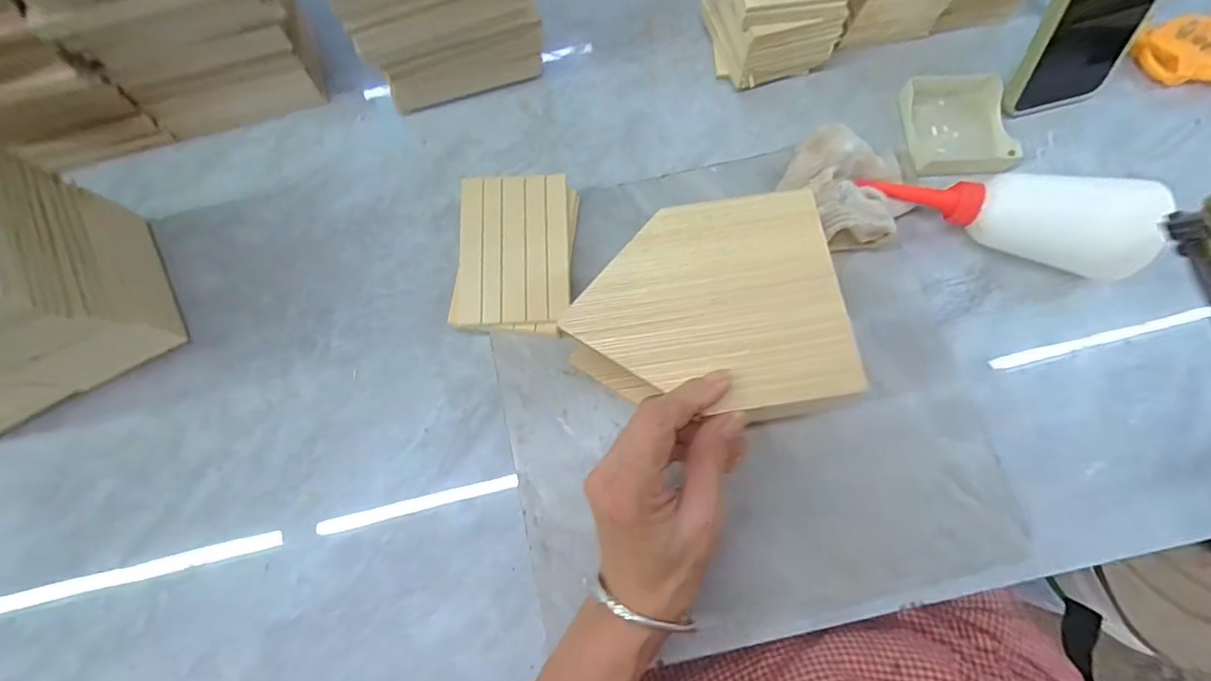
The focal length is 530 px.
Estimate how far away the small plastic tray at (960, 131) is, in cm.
40.4
